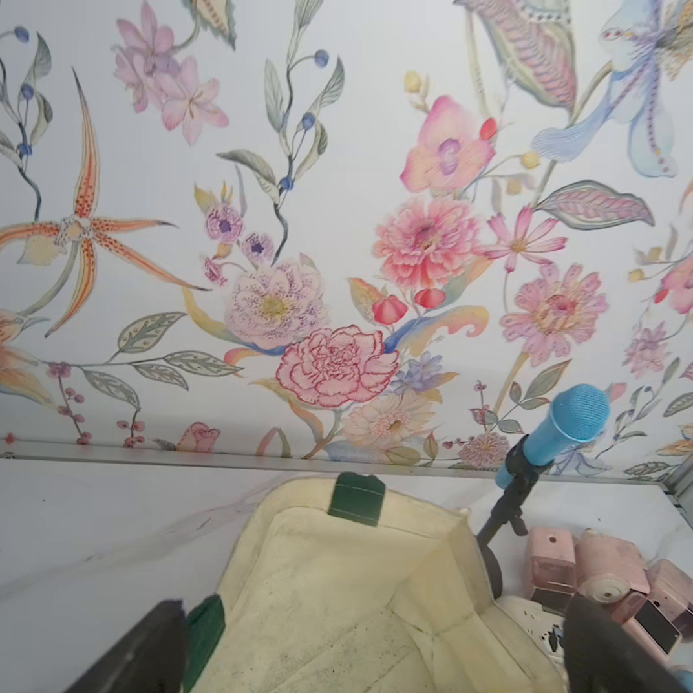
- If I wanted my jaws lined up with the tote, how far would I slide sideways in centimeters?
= left: 1.9
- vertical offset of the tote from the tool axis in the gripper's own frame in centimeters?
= down: 36.5
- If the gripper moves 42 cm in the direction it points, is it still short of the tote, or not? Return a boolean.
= false
